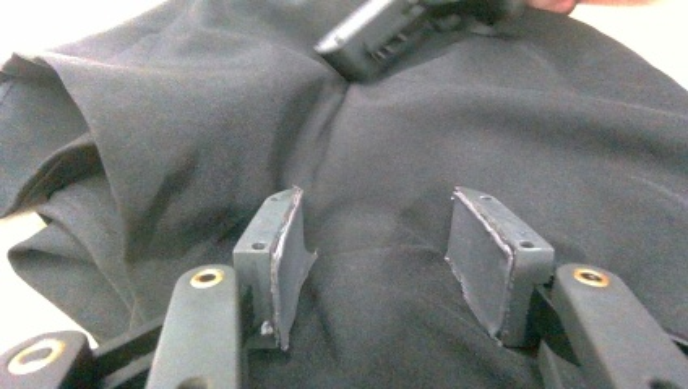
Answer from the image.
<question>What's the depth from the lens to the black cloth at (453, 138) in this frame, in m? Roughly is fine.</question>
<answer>about 0.15 meters</answer>
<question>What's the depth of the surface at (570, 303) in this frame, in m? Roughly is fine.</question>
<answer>about 0.06 meters</answer>
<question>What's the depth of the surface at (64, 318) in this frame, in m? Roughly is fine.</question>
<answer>about 0.10 meters</answer>
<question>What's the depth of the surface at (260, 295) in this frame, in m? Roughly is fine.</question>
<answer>about 0.07 meters</answer>
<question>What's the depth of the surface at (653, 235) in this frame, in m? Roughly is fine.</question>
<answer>about 0.11 meters</answer>
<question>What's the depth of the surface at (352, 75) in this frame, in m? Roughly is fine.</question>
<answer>about 0.18 meters</answer>
